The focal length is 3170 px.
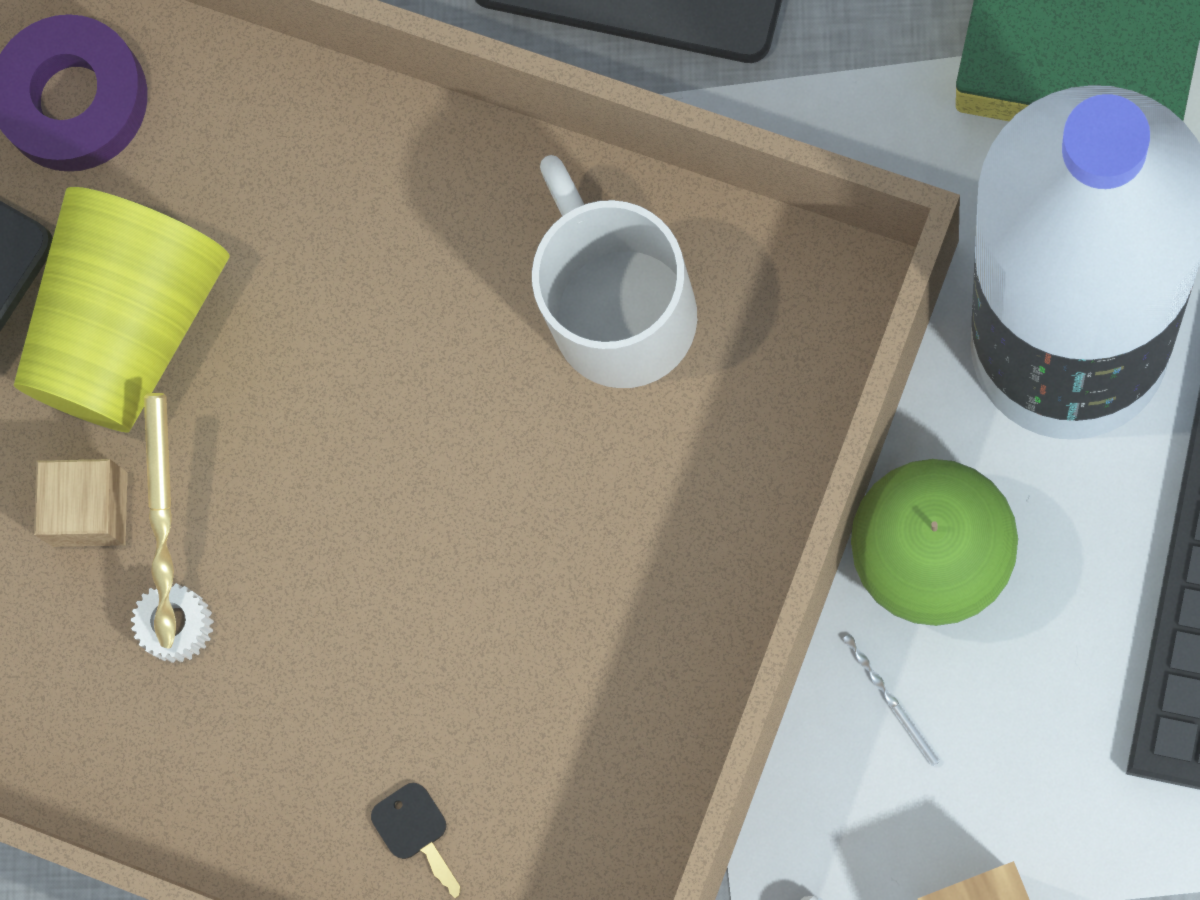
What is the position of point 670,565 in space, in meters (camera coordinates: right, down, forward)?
(0.031, 0.051, 1.408)

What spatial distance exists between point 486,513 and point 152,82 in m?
0.26

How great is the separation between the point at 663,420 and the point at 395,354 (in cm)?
12.7

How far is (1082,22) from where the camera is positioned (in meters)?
1.40

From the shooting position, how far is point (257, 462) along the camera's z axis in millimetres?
1437

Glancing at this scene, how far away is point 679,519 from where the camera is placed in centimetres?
141.2

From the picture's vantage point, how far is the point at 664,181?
4.737 ft

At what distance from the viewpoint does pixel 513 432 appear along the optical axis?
4.683 ft

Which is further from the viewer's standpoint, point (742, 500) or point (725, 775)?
point (742, 500)

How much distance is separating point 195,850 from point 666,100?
390 mm

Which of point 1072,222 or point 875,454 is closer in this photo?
point 1072,222

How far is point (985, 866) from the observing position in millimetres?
1370

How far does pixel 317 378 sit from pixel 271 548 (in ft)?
0.26

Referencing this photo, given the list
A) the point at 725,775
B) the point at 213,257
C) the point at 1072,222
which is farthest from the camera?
the point at 213,257

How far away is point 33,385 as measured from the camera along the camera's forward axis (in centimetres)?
138.8

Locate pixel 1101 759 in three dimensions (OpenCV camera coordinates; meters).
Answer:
(0.217, 0.134, 1.374)

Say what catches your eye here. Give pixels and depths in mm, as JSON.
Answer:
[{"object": "bottle", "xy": [1083, 258], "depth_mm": 1156}]

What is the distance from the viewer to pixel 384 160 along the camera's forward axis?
4.789 ft
